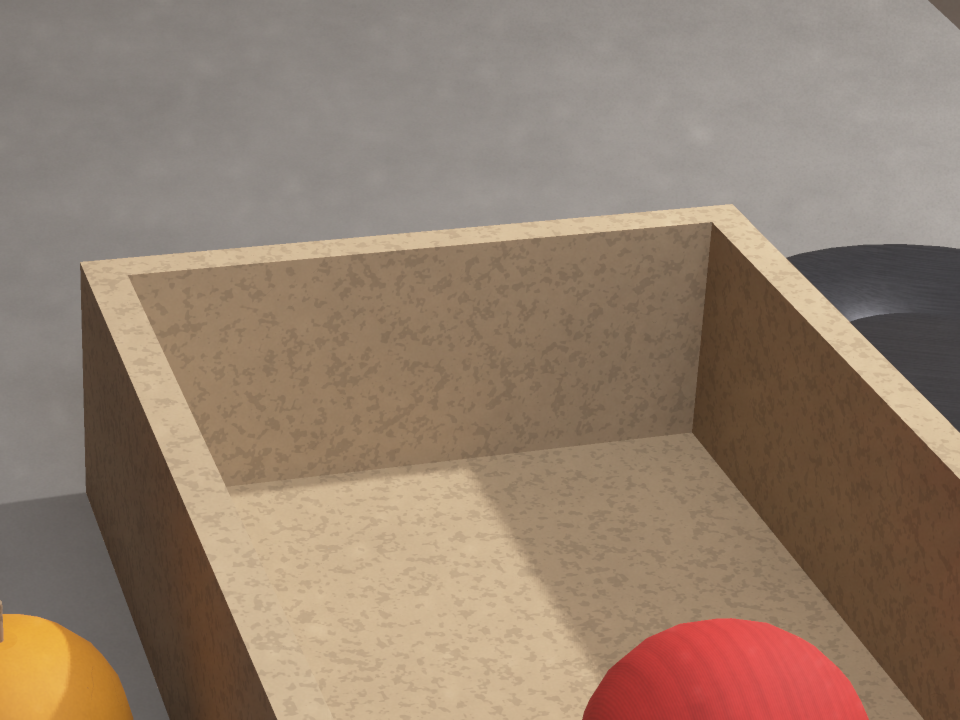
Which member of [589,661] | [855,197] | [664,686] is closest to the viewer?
[664,686]

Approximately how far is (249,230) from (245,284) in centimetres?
20.3

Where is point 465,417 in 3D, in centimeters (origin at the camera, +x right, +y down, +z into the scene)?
(-0.4, 1.7, 77.8)

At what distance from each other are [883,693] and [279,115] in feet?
1.452

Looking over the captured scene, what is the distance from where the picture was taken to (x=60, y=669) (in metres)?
0.586

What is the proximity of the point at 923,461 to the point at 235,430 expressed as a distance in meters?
0.209

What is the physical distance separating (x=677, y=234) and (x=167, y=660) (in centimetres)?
21.4

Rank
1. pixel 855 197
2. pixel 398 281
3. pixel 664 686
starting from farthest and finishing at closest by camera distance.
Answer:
pixel 855 197
pixel 398 281
pixel 664 686

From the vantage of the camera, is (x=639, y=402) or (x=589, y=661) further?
(x=639, y=402)

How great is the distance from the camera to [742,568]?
73.5 cm

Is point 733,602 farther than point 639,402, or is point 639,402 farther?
point 639,402

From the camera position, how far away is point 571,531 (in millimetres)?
749

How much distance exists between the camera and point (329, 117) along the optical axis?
3.402 feet

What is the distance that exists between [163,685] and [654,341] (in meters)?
0.203

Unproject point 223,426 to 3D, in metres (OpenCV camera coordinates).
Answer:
(-0.075, 0.019, 0.753)

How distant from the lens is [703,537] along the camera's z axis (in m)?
0.749

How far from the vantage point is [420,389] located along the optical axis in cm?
76.8

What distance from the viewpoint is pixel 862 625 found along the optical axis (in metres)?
0.701

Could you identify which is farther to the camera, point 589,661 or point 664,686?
point 589,661

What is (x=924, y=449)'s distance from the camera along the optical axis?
0.656 metres

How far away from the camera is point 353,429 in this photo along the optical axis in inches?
30.21

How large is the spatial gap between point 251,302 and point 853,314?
24.3cm

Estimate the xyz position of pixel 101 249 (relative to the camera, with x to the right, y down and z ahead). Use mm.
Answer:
(-134, -39, 914)
